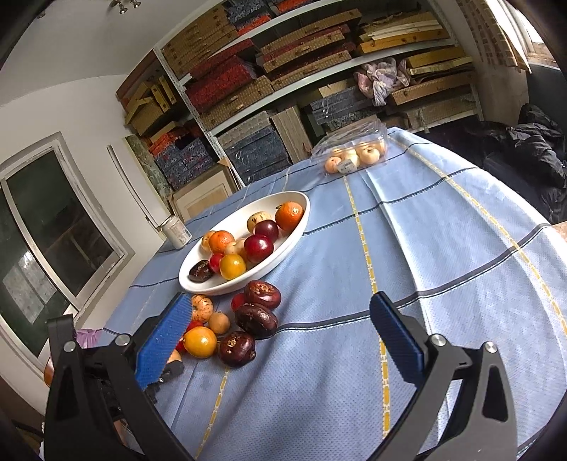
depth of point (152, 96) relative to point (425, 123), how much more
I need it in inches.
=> 12.9
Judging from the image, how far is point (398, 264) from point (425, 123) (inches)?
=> 50.1
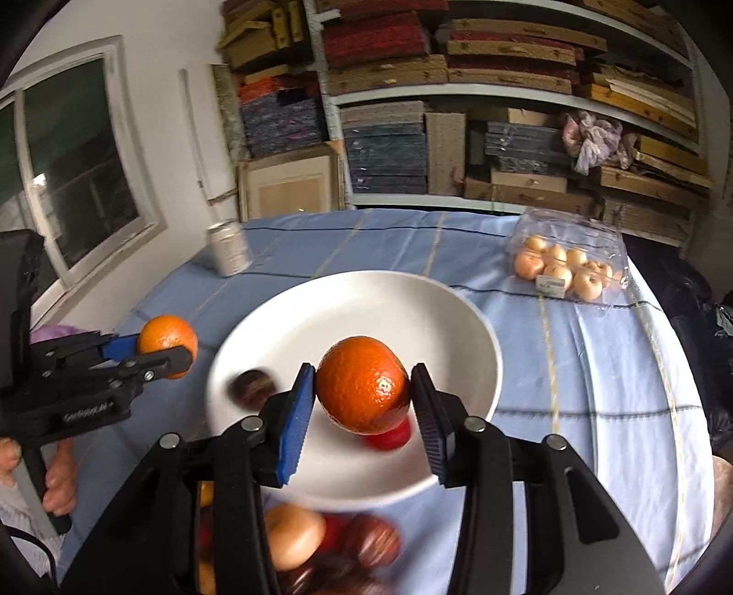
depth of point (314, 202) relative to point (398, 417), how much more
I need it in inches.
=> 46.9
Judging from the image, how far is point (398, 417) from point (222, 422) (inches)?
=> 6.3
